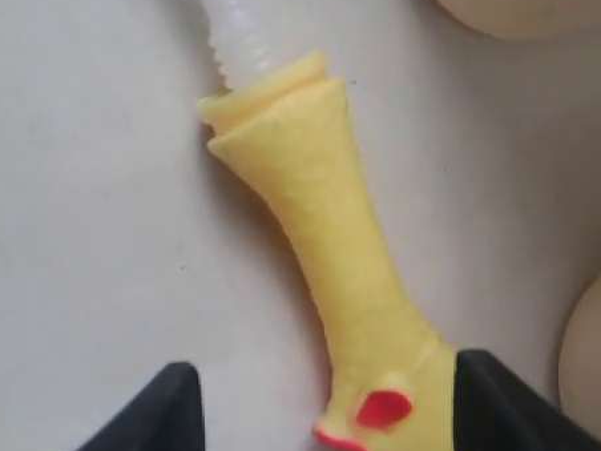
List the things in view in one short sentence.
A yellow object with red spots, a ridged translucent white piece, two partly visible beige rounded objects and two dark gripper fingers are in view on a pale surface.
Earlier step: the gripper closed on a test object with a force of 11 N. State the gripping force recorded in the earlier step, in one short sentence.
The gripping force recorded was 11 N.
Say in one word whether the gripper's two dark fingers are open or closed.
Open
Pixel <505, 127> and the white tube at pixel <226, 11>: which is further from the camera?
Pixel <505, 127>
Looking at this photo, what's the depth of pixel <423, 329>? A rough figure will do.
Approximately 19 cm
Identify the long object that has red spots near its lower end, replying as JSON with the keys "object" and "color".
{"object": "soft-looking toy or molded figure", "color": "yellow"}
